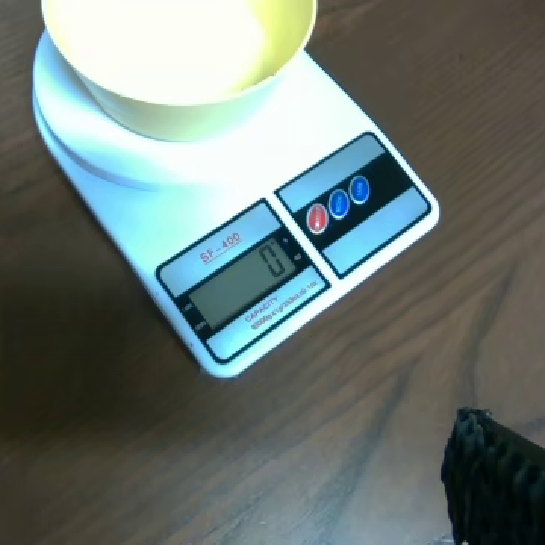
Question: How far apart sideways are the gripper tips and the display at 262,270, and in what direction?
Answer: Right: 0.021 metres

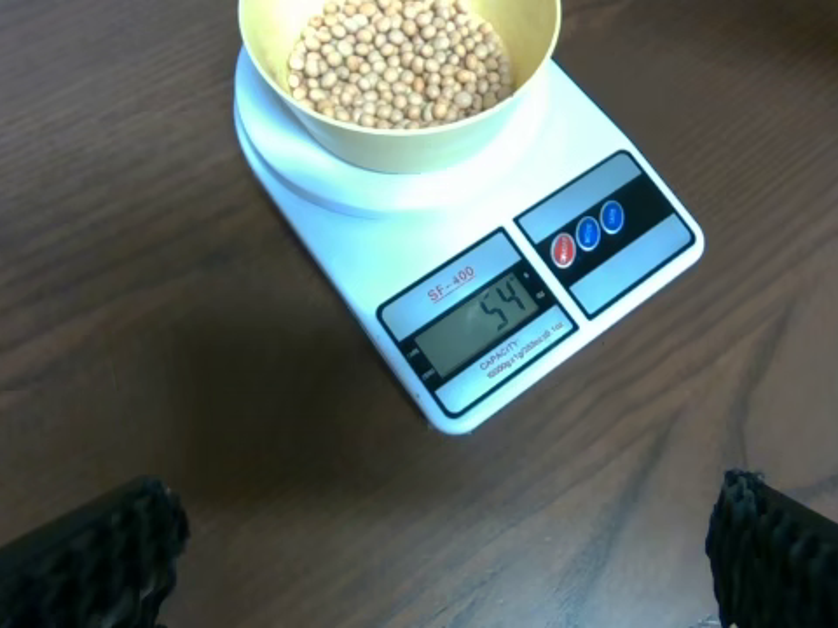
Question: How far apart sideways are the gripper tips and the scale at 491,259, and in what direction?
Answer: Right: 0.018 metres

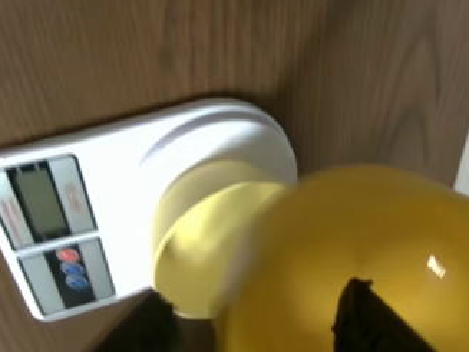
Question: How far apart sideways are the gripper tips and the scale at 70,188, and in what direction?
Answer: Left: 0.119 metres

